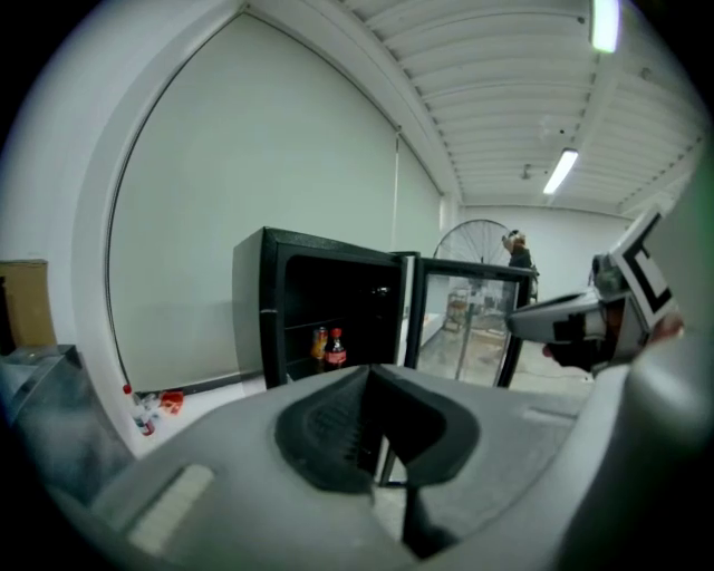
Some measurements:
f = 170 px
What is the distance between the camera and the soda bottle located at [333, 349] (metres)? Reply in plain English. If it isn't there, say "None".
In camera coordinates, the soda bottle located at [333, 349] has a depth of 0.46 m.
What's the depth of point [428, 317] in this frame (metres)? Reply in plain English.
Along the camera's viewing axis, point [428, 317] is 0.47 m out.
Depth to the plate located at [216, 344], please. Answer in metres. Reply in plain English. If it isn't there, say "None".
None
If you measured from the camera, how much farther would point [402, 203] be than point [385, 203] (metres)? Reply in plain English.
Depth-wise, point [402, 203] exceeds point [385, 203] by 0.26 m.
